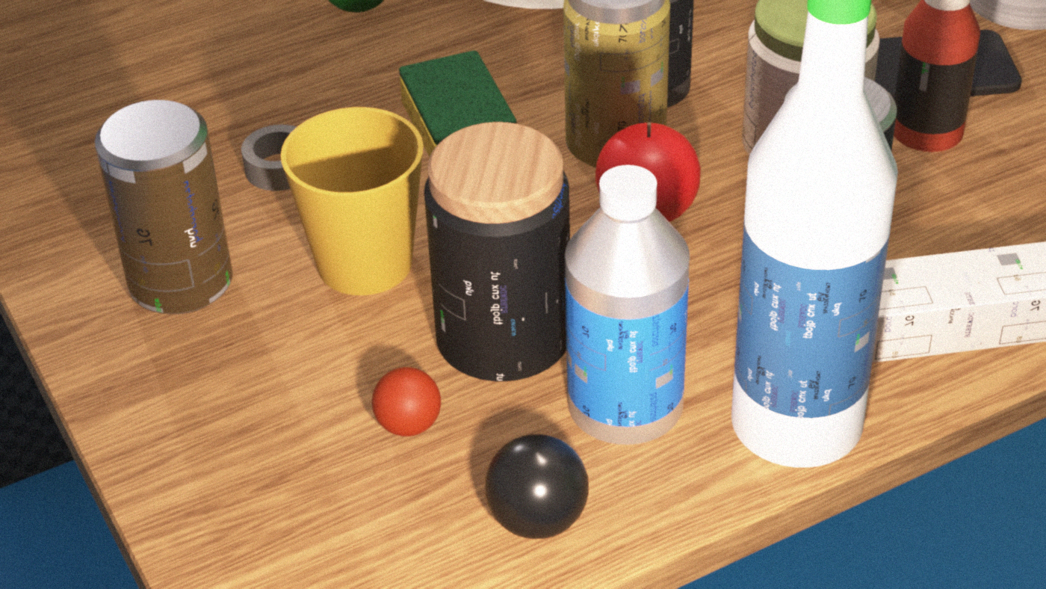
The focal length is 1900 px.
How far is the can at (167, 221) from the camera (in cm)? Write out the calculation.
Real size ≈ 13.2 cm
Endpoints: (144, 102), (186, 312)
Apparent size = √((186 − 144)² + (312 − 102)²) = 214 px
Distance = focal length × real size ÷ apparent size = 1900 × 13.2 ÷ 214 = 117.2 cm
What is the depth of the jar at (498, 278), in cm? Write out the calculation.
Real size ≈ 15.3 cm
Endpoints: (494, 122), (501, 381)
Apparent size = √((501 − 494)² + (381 − 122)²) = 259 px
Distance = focal length × real size ÷ apparent size = 1900 × 15.3 ÷ 259 = 112.2 cm
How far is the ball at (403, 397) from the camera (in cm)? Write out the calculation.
Real size ≈ 3.9 cm
Endpoints: (390, 370), (421, 432)
Apparent size = √((421 − 390)² + (432 − 370)²) = 69 px
Distance = focal length × real size ÷ apparent size = 1900 × 3.9 ÷ 69 = 107.4 cm
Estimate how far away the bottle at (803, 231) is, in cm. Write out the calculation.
Real size ≈ 7.4 cm
Endpoints: (743, 227), (888, 237)
Apparent size = √((888 − 743)² + (237 − 227)²) = 145 px
Distance = focal length × real size ÷ apparent size = 1900 × 7.4 ÷ 145 = 97.0 cm
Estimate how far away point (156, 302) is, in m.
1.168
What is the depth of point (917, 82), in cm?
124.3
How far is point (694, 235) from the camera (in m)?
1.220
